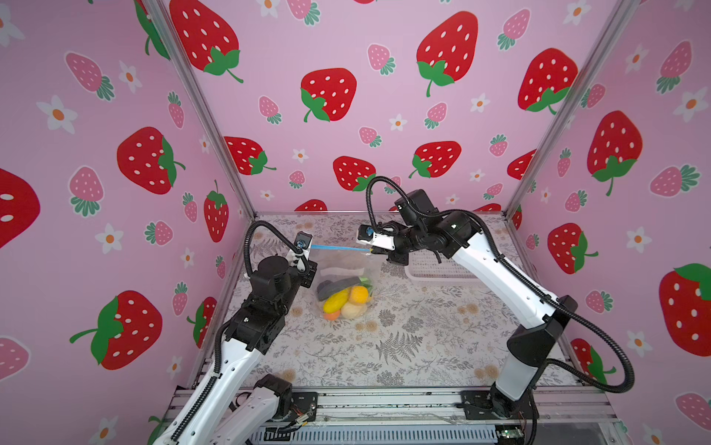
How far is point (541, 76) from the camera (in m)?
0.845
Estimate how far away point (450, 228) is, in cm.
49.9
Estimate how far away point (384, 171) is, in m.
1.115
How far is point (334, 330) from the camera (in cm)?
90.2
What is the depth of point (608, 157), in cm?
76.1
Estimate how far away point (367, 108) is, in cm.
92.1
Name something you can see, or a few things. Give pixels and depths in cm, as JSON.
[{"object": "aluminium frame rail", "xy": [344, 418], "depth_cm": 74.3}]
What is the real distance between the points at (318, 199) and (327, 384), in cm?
75.1
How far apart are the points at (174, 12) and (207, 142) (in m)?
0.352
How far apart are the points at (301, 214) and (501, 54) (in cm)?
93.3
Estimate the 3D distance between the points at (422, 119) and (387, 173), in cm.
25.2
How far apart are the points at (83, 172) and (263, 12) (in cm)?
58.5
